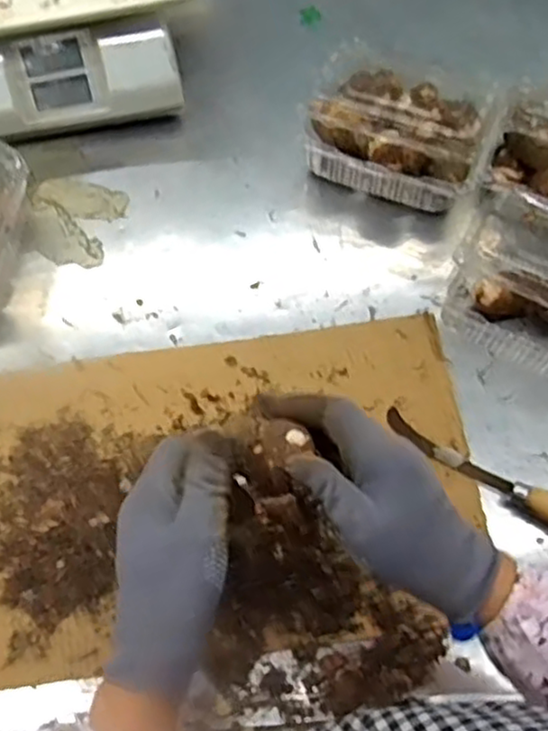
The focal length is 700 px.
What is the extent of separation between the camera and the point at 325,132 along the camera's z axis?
67.5 cm

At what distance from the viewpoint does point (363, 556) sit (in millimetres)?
375

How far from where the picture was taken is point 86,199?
2.300 ft

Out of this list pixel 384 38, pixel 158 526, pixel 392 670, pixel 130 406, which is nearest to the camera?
pixel 158 526

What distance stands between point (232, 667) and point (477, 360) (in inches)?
13.24

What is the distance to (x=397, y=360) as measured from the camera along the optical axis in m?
0.636

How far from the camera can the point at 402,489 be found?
378mm

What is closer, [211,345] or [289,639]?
[289,639]

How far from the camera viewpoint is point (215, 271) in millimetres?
672

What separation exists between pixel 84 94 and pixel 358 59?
0.269 meters

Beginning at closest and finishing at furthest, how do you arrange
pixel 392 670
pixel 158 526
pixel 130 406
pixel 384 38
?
pixel 158 526 < pixel 392 670 < pixel 130 406 < pixel 384 38

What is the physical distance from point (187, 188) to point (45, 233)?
14.8 centimetres

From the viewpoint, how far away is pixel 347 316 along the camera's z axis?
65.8cm

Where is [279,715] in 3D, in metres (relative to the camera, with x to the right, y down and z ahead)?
(0.005, 0.261, 0.506)

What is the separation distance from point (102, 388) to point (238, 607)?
8.76 inches

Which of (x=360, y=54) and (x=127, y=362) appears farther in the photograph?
(x=360, y=54)

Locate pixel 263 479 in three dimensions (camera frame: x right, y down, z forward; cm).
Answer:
(-0.6, 6.4, 38.4)

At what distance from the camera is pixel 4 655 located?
51.3 centimetres

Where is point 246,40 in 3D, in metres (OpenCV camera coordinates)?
(-0.033, -0.368, 0.830)

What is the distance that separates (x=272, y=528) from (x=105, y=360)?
0.692 ft

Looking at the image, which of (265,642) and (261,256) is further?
(261,256)

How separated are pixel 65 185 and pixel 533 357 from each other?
473 mm

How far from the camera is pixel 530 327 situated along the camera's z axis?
0.658 metres
